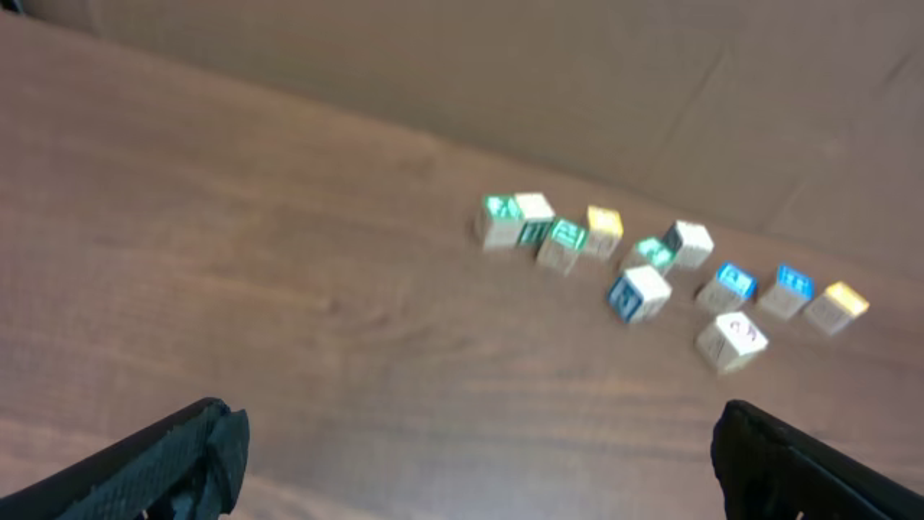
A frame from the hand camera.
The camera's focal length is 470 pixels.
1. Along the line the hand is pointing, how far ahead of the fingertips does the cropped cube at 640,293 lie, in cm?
23.9 centimetres
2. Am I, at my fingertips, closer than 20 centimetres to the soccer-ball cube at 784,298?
No
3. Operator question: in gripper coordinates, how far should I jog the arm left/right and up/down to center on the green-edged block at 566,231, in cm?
Right 8.5 centimetres, down 7.6 centimetres
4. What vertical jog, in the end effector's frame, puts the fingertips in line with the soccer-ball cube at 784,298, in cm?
Down 13.8 centimetres
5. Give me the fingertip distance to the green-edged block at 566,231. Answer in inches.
12.2 inches
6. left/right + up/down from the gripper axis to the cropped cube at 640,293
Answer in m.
Right 0.134 metres, down 0.106 metres
